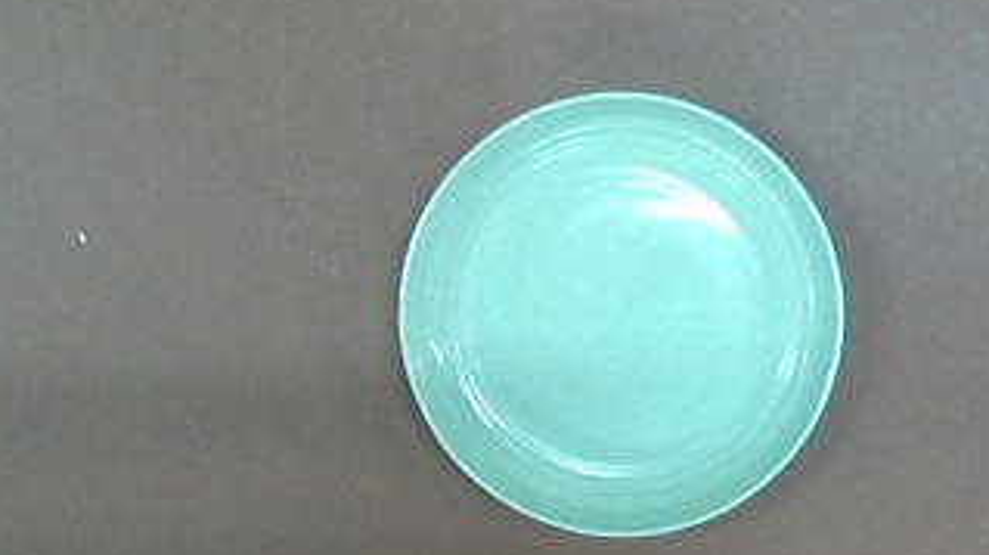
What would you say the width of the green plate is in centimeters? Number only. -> 19.8
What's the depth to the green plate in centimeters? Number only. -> 55.0
